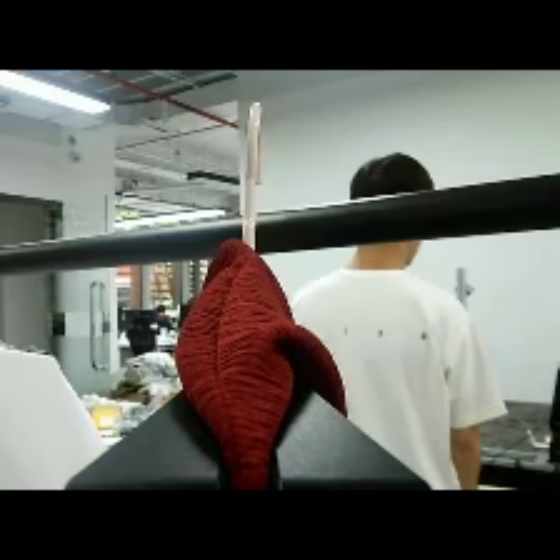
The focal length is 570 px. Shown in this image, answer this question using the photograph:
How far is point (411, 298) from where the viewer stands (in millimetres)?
1341

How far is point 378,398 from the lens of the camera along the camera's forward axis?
4.378 feet

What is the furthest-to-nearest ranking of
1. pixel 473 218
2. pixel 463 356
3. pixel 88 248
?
pixel 463 356 > pixel 88 248 > pixel 473 218

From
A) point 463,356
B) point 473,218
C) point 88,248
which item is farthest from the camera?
point 463,356

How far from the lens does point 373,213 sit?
34.3 cm

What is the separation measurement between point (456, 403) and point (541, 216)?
1103 millimetres

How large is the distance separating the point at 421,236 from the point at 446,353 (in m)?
1.055

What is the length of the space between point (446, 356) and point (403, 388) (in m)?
0.123

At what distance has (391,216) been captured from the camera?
33.8 centimetres

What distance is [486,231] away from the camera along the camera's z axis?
12.64 inches

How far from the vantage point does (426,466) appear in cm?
130.4

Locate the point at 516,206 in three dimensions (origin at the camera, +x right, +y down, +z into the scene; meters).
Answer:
(0.145, -0.055, 0.304)

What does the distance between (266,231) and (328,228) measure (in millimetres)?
41

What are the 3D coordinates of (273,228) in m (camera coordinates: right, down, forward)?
(0.020, -0.053, 0.369)

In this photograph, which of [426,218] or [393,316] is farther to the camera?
[393,316]

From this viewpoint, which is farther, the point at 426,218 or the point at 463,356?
the point at 463,356

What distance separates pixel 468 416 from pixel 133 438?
1291mm

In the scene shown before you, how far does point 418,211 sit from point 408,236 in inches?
0.63

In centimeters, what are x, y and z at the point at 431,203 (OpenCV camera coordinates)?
(10.8, -6.1, 32.9)

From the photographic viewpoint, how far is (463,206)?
0.319 meters

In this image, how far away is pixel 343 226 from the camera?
351 mm

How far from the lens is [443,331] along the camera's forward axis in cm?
131.9

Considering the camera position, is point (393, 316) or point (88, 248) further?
point (393, 316)
